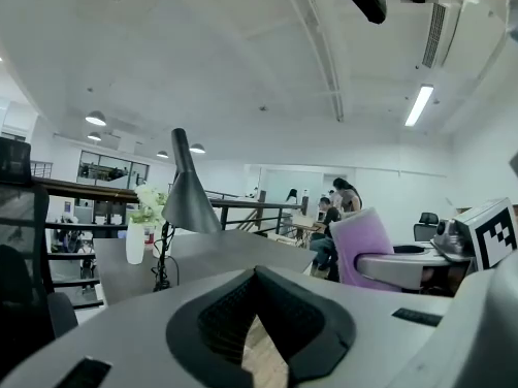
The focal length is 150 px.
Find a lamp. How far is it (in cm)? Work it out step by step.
Position in the image: (188, 209)
Edge pixels: (163, 209), (215, 214)
Size in the image = sqrt((215 - 163)^2 + (214 - 209)^2) = 52 px
Actual size ≈ 11.5 cm
Depth = focal length * actual size / size in the image = 150 * 11.5 / 52 = 33.2 cm
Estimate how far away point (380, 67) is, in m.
1.809
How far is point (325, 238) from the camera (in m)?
2.518
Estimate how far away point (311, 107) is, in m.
3.574
